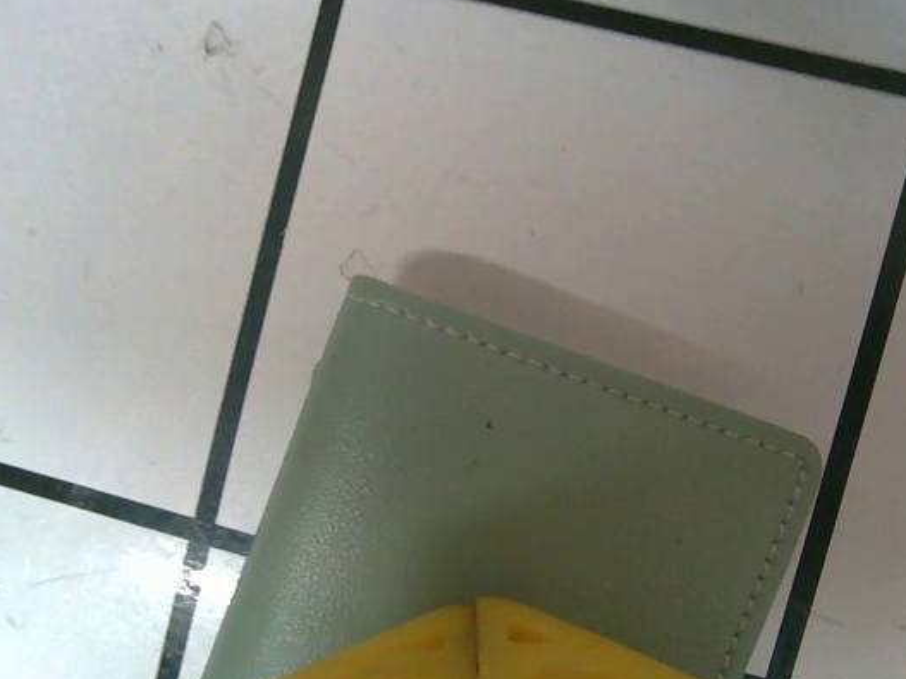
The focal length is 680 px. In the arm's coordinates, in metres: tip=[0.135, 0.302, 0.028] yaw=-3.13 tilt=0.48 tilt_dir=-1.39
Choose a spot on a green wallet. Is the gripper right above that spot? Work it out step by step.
Green wallet: at (471, 461)
Spot straight below the gripper: (486, 599)
Error right in the picture ~ -0.001 m
Error up in the picture ~ 0.025 m
Picture right, in the arm's axes = (cos(yaw), sin(yaw)) = (cos(-3.13), sin(-3.13)) = (-1.000, -0.012)
Picture up, in the arm's axes = (-sin(yaw), cos(yaw)) = (0.012, -1.000)
Move = error right * picture right + error up * picture up = -0.001 * (-1.000, -0.012) + 0.025 * (0.012, -1.000) = (0.001, -0.025) m
New position = tip + move = (0.135, 0.302) + (0.001, -0.025) = (0.136, 0.277) m
Distance to move = sqrt(0.001**2 + (-0.025)**2) = 0.025 m
Lined up (within 0.02 m)? 0.025 >= 0.02, so no
